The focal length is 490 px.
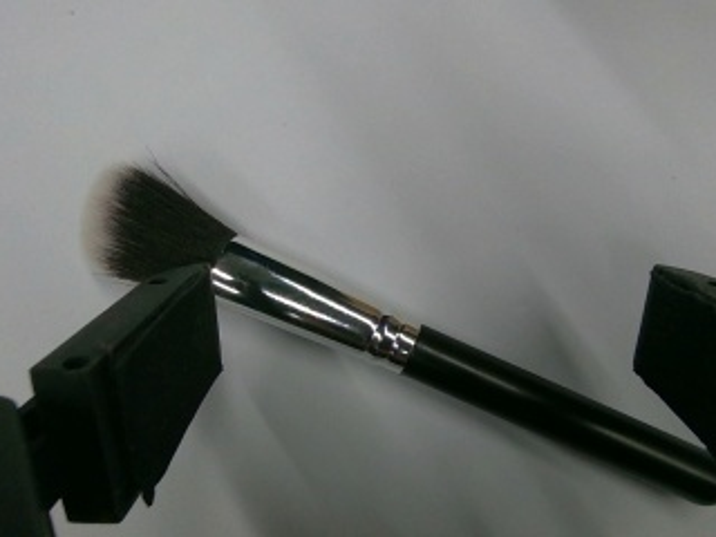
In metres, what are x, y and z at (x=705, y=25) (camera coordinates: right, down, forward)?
(0.091, -0.064, 0.121)

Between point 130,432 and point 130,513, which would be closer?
point 130,432

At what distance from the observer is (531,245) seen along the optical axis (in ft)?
0.377

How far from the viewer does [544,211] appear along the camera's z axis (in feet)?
0.380

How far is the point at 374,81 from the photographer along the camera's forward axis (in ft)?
0.398

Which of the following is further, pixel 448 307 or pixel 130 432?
pixel 448 307

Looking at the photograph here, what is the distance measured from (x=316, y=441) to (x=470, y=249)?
0.187ft

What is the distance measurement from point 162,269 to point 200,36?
0.063 meters

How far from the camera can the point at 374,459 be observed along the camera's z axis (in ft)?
0.359

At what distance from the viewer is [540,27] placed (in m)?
0.122

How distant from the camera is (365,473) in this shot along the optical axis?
10.9cm

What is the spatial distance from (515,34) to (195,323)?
104mm

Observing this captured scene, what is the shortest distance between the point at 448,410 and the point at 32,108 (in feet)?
0.408

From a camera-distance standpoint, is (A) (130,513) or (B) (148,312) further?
(A) (130,513)

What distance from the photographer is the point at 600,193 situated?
0.116m

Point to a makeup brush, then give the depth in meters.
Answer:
(392, 336), 0.102 meters

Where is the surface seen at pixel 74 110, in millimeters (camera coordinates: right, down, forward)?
(-69, -39, 123)

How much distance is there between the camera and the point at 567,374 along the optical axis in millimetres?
111
